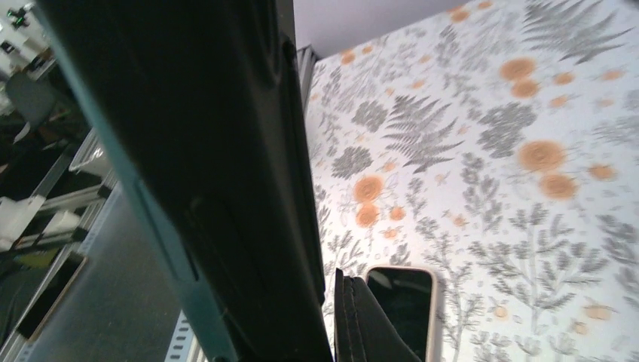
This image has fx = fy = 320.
As for the point at [405, 335] and the point at [99, 204], the farther away is the point at [99, 204].
The estimated depth of the point at [600, 139] from the camera is 323 millimetres.
The depth of the point at [412, 311] is 309 millimetres.
The estimated depth of the point at [607, 226] from the camera is 281 millimetres.
From the viewpoint of this photo, the point at [499, 253] is 309 millimetres away.
The z-distance from the camera to the point at [465, 265] is 318 millimetres.
